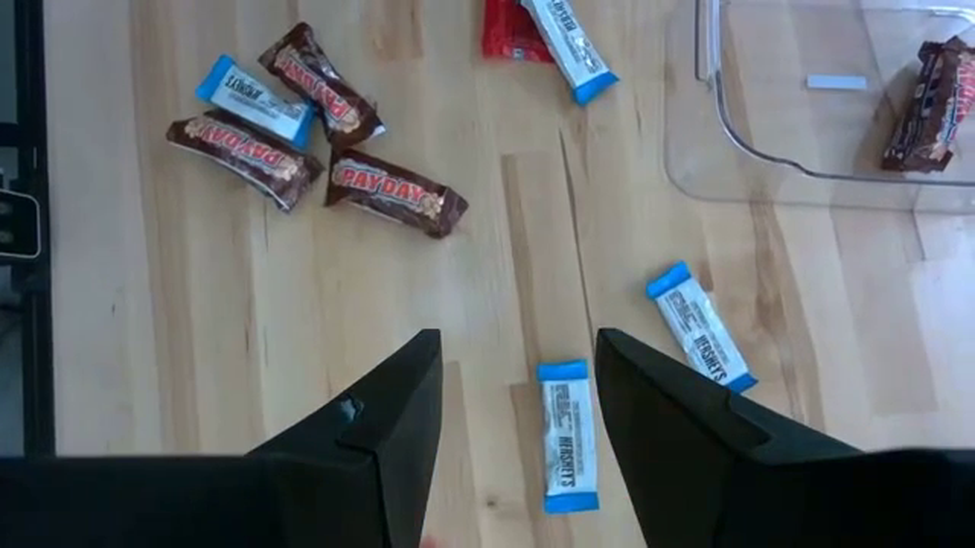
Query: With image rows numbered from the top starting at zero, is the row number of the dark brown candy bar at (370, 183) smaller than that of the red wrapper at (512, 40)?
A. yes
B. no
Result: B. no
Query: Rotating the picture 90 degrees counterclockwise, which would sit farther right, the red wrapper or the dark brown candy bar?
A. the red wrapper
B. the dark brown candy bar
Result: B. the dark brown candy bar
